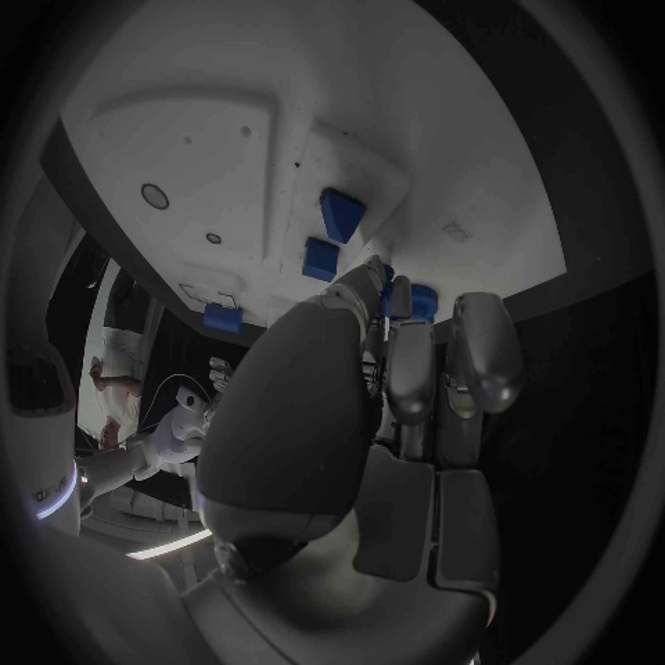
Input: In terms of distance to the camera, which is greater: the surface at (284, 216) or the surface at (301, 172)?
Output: surface at (284, 216)
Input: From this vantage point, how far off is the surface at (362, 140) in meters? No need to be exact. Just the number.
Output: 0.07
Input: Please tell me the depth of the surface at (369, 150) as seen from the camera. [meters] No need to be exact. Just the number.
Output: 0.07
